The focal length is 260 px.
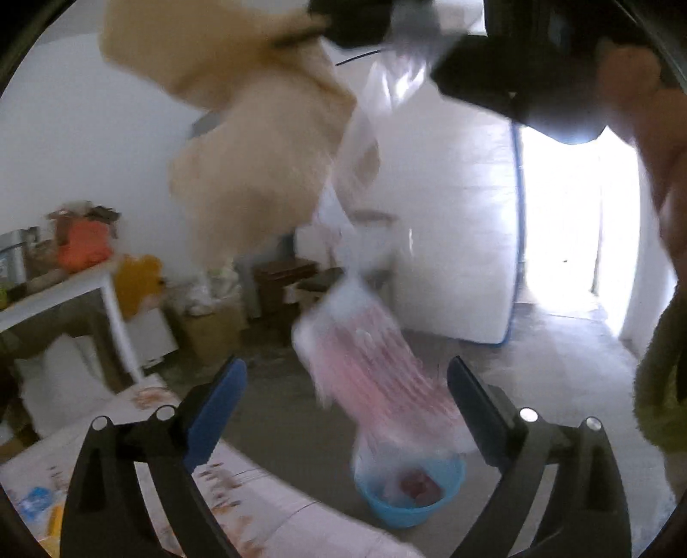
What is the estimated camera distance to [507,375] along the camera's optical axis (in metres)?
1.016

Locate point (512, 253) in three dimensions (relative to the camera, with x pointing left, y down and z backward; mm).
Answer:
(-880, -193, -1166)

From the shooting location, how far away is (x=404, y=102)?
1222 mm

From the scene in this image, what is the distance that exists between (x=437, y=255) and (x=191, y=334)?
1371 millimetres

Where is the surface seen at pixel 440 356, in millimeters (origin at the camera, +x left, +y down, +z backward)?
(-486, 333, -1239)

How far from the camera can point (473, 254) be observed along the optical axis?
126.7 centimetres

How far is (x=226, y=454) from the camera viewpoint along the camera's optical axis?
0.273 m

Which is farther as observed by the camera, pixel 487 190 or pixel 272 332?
pixel 272 332

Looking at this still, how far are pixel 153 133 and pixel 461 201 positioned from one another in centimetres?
222.4

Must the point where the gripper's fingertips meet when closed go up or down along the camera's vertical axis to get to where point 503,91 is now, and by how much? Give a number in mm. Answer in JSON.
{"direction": "up", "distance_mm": 124}

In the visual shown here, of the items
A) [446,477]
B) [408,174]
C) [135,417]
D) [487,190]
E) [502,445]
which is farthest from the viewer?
[408,174]

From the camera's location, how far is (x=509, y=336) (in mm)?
1283

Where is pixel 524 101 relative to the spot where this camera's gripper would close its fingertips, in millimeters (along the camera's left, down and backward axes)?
(-83, -122, 54)

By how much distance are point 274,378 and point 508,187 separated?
1498mm

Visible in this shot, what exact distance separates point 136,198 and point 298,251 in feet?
4.348

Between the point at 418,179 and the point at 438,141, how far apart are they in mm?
253

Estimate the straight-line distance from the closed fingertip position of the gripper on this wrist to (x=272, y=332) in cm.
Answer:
155.8

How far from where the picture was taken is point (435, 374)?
1111mm

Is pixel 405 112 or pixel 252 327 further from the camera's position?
pixel 252 327

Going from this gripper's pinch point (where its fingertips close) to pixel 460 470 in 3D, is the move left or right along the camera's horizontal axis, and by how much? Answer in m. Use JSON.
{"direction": "right", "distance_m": 0.266}

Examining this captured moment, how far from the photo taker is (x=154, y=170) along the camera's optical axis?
1.480 metres

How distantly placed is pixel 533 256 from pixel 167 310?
2.709 m

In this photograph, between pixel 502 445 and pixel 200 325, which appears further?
pixel 200 325

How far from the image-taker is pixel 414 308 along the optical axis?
1.498 metres

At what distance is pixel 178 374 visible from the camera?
115.2 centimetres

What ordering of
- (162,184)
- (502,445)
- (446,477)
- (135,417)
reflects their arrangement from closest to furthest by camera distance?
1. (502,445)
2. (135,417)
3. (446,477)
4. (162,184)

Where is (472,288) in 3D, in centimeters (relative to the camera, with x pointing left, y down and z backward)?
(-69.5, -1.0, -130.9)
